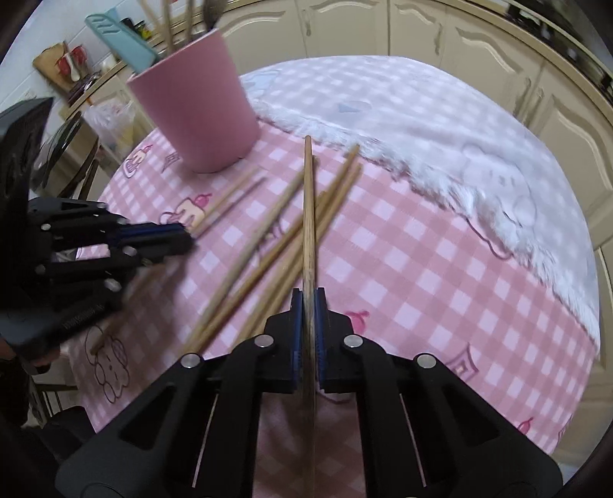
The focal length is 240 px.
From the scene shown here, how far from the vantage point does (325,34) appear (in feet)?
2.581

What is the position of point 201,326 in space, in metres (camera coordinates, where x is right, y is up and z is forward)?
(-0.068, -0.057, 0.132)

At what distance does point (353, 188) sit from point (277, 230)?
0.195ft

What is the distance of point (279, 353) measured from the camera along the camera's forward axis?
0.076m

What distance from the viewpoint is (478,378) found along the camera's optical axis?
9.2 centimetres

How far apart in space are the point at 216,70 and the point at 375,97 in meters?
0.152

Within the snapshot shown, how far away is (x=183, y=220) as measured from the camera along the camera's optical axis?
0.175 m

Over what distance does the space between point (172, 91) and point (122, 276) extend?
0.122 meters

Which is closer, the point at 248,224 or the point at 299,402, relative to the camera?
the point at 299,402

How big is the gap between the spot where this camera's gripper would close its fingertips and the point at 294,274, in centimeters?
1.9

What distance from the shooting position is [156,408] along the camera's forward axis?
0.149 ft

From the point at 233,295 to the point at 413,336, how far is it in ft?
0.359

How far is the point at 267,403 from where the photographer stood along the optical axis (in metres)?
0.108

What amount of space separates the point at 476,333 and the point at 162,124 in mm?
257

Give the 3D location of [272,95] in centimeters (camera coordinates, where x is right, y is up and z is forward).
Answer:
(-4.0, 15.6, 22.9)

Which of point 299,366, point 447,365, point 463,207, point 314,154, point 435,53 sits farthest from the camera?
point 435,53

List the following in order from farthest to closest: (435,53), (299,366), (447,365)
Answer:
(435,53), (447,365), (299,366)

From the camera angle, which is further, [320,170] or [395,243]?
[320,170]

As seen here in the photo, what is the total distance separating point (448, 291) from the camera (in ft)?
0.391

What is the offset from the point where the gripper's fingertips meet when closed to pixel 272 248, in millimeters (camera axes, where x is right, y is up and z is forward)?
(-24, 29, 20)

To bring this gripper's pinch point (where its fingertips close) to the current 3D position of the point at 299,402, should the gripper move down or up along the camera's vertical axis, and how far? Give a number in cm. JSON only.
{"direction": "down", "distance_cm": 5.5}

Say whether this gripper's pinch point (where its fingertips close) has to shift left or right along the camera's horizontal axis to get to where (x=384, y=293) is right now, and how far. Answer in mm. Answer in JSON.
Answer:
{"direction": "right", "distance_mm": 42}

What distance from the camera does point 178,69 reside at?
0.345ft

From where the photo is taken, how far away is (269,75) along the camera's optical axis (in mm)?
258

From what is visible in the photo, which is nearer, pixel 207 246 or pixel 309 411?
pixel 309 411

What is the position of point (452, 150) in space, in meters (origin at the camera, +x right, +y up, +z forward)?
(0.117, 0.069, 0.158)

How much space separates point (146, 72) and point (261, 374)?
0.176 metres
